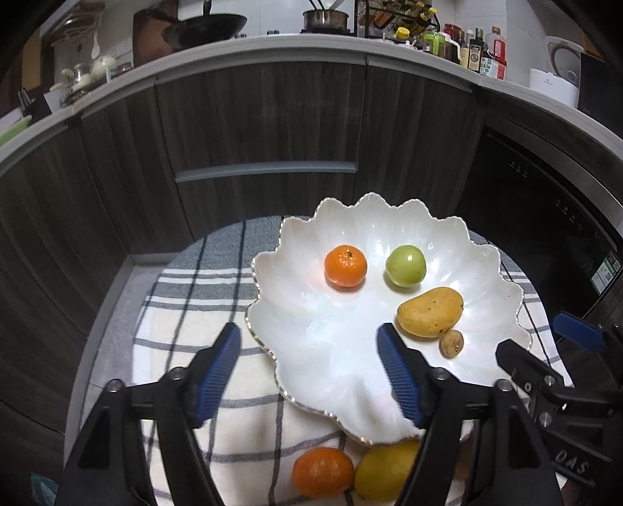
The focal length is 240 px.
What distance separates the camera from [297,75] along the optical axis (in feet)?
1.581

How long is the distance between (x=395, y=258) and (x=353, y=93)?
1.741 ft

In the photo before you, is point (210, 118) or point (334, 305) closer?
point (334, 305)

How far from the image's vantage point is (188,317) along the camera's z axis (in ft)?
0.808

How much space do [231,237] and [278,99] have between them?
443 mm

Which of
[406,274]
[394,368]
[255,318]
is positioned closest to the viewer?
[394,368]

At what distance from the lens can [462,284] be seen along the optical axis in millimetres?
256

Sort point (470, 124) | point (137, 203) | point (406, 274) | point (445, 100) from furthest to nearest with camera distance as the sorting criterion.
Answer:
point (137, 203) → point (470, 124) → point (445, 100) → point (406, 274)

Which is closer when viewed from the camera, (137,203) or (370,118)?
(370,118)

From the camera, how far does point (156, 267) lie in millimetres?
955

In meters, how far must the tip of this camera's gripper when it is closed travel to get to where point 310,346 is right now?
0.097

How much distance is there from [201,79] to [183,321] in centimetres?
61.8

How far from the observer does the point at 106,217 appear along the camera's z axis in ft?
2.319

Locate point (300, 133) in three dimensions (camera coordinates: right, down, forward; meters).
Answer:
(-0.024, -0.371, 0.607)

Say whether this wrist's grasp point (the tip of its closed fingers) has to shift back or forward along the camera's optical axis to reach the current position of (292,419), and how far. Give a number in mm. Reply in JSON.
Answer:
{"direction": "forward", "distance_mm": 46}

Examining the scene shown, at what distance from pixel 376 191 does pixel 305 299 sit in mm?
615

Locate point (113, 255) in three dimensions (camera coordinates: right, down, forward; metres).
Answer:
(-0.837, -0.036, 0.778)

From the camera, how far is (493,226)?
1.853 ft

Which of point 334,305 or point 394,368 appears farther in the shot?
point 334,305

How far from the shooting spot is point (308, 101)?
538mm

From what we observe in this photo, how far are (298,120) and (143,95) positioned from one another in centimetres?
48.3

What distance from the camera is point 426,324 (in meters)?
0.204

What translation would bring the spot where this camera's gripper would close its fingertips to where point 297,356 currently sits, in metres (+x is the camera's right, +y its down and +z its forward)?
(-0.010, 0.044, 0.064)

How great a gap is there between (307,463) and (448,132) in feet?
2.790

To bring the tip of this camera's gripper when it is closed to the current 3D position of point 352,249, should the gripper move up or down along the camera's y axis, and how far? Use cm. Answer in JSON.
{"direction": "up", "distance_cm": 5.1}

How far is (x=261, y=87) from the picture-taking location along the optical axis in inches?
19.68

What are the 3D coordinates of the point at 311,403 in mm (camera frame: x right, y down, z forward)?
(2, 92, 140)
